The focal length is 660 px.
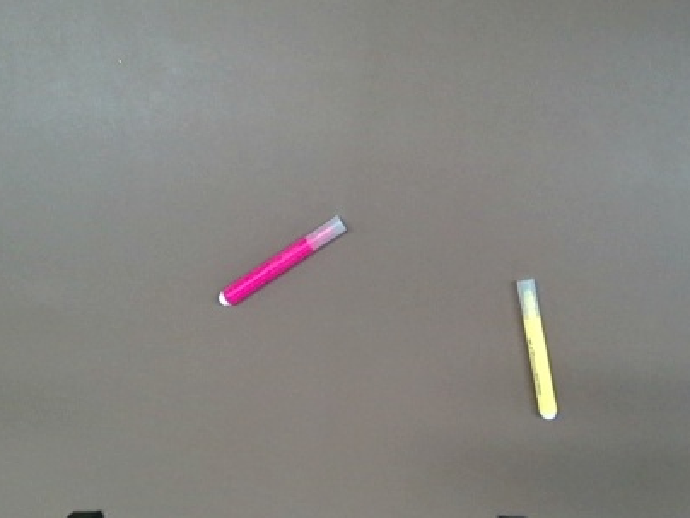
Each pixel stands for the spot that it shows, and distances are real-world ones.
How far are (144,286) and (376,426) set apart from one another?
0.834 feet

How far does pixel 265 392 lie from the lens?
2.039ft

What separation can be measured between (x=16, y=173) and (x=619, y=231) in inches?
21.72

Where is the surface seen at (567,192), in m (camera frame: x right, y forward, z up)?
(0.200, 0.593, 0.059)

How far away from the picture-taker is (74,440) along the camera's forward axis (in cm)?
63.3

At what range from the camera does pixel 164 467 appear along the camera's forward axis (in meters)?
0.632

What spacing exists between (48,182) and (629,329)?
55.0cm

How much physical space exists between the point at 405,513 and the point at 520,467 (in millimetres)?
119

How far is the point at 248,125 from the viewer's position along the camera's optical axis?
59.8 cm

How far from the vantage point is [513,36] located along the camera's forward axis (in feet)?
1.909

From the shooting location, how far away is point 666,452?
61.3 centimetres

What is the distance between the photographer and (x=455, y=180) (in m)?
0.596

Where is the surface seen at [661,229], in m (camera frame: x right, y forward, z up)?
(0.286, 0.593, 0.026)

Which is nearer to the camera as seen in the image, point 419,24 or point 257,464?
point 419,24

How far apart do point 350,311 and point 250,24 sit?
0.886 ft

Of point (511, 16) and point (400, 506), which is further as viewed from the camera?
point (400, 506)

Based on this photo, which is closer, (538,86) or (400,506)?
(538,86)

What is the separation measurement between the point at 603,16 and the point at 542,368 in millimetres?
315

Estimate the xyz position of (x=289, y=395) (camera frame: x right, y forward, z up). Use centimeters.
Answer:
(-5.2, 62.1, -13.0)

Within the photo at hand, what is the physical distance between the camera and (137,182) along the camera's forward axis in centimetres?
60.6

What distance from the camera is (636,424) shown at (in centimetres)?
61.1
